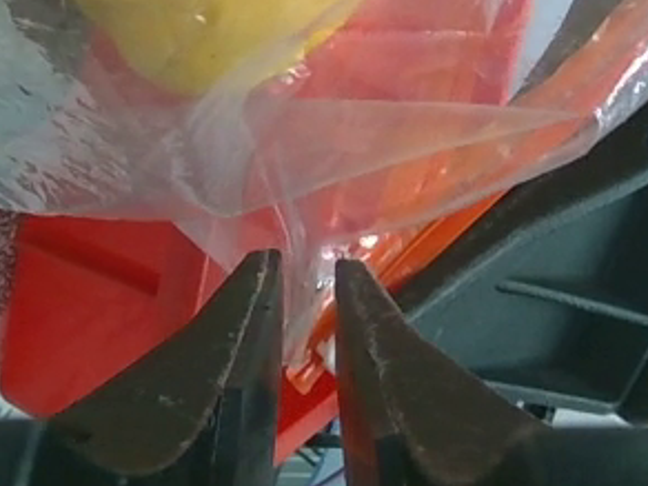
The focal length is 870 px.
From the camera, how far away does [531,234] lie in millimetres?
171

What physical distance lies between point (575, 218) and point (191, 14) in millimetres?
95

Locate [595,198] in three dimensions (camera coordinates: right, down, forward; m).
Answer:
(0.054, -0.009, 0.172)

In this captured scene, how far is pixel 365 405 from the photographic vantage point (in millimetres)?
95

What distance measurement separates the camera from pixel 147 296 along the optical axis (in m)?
0.23

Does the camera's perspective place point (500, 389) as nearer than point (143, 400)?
No

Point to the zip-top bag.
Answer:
[353, 132]

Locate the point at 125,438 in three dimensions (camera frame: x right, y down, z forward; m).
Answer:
(-0.016, 0.016, 0.073)

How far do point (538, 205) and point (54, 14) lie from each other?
4.01 inches

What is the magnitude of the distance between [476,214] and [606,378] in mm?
58

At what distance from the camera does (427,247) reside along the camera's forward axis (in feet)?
0.56

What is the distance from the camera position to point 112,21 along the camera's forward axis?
11.1 cm

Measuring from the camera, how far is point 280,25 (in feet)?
0.39

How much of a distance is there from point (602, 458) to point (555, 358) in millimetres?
176

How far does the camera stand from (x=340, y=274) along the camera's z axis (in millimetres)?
133

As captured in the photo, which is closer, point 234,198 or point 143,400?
point 143,400

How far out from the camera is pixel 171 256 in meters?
0.23
